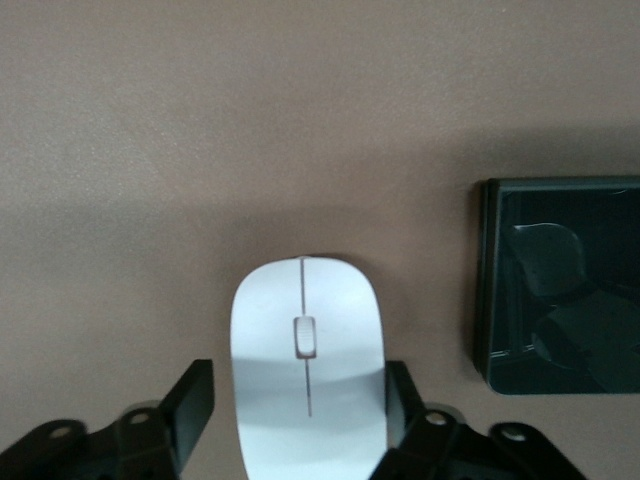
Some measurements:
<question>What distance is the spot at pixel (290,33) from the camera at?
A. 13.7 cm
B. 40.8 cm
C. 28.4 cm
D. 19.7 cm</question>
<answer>A</answer>
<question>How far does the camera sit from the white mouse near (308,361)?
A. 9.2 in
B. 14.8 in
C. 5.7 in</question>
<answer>C</answer>
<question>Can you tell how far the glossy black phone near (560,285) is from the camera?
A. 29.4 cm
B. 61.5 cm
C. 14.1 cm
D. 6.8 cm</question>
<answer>C</answer>
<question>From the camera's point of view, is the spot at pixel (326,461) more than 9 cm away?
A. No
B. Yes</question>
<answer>B</answer>
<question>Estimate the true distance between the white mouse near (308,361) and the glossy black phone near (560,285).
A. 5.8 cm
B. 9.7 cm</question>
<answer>B</answer>
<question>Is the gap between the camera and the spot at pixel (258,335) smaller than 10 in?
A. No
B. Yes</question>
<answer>B</answer>
